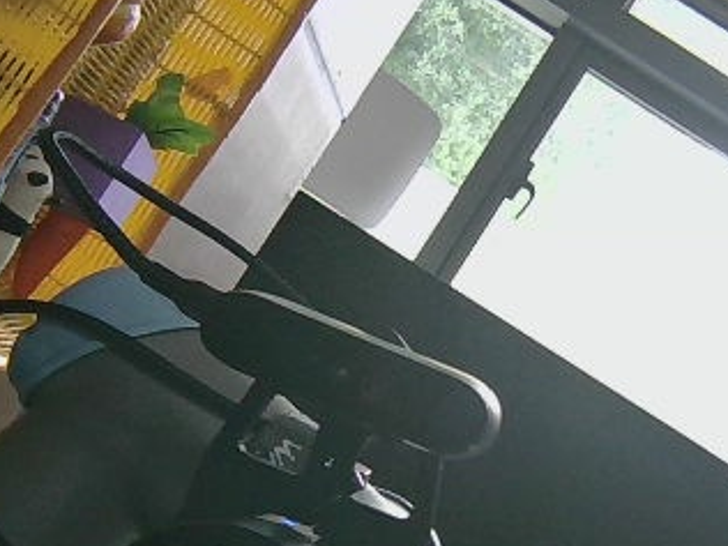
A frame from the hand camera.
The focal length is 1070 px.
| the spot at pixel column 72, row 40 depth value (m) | 0.583 |
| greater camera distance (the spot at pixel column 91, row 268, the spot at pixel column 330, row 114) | spot at pixel column 330, row 114 |
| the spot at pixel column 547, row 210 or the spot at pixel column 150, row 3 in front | spot at pixel column 150, row 3 |
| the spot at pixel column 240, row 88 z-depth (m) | 0.858 |
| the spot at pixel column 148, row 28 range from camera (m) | 0.789 |
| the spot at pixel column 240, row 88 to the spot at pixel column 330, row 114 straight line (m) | 0.507 |
